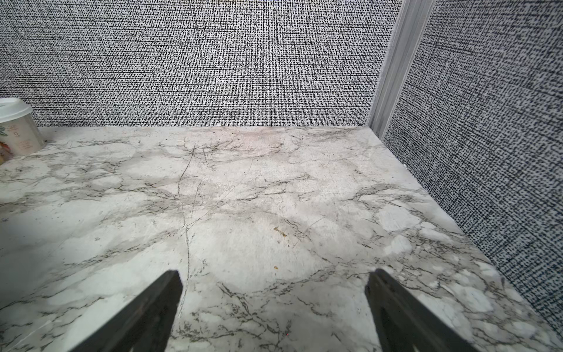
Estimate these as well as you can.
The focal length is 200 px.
1. In this picture, how far from the camera is pixel x=462, y=204?
a: 107.2 centimeters
b: 30.3 centimeters
c: 70.4 centimeters
d: 46.2 centimeters
b
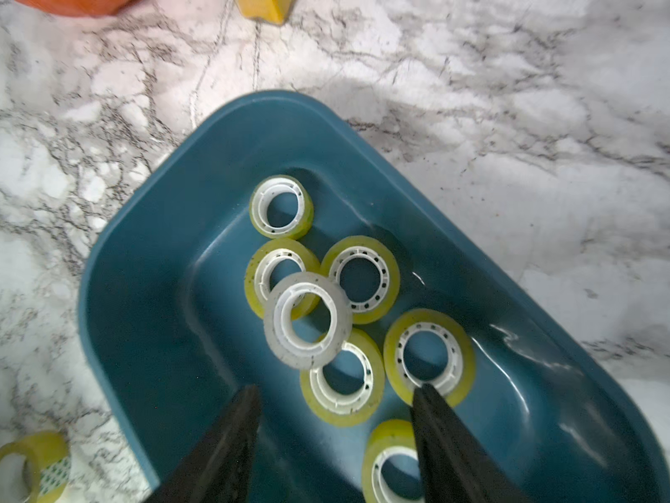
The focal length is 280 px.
2. In this picture, how far from the camera is pixel x=277, y=172?
a: 11.2 centimeters
b: 19.4 centimeters
b
